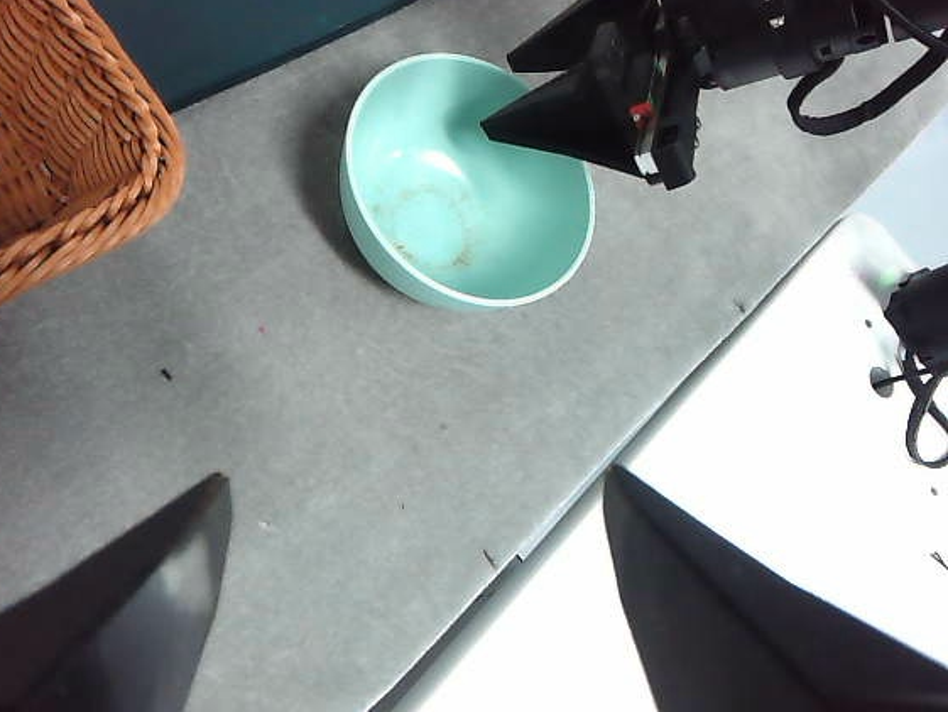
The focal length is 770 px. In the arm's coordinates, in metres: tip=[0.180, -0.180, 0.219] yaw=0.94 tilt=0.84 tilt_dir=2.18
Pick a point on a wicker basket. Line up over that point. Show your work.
Wicker basket: pixel (53, 144)
Going straight down, the gripper lands at: (243, 588)
Error right in the image ~ -0.092 m
Error up in the image ~ 0.155 m
Image right, in the arm's axes = (cos(yaw), sin(yaw)) = (cos(0.94), sin(0.94)) = (0.590, 0.808)
Image up, in the arm's axes = (-sin(yaw), cos(yaw)) = (-0.808, 0.590)
Move = error right * image right + error up * image up = -0.092 * (0.590, 0.808) + 0.155 * (-0.808, 0.590) = (-0.180, 0.017) m
New position = tip + move = (0.180, -0.180) + (-0.180, 0.017) = (0.000, -0.163) m
Distance to move = sqrt((-0.180)**2 + 0.017**2) = 0.181 m
Lined up already (within 0.02 m)? 0.181 >= 0.02, so no
